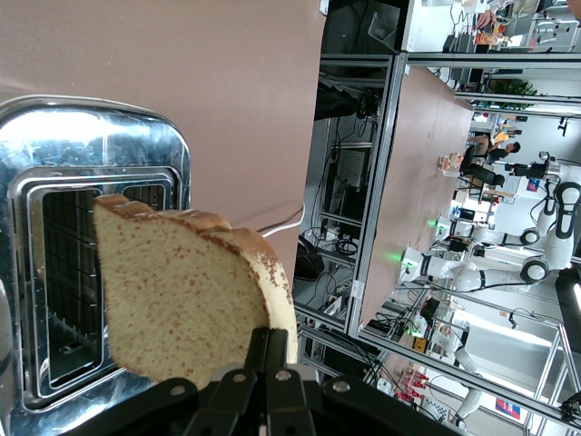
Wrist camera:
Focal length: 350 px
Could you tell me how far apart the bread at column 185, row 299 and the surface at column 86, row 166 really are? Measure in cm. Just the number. 11.6
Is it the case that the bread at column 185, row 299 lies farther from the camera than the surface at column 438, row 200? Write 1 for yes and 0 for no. 0
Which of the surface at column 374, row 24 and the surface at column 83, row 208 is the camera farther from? surface at column 374, row 24
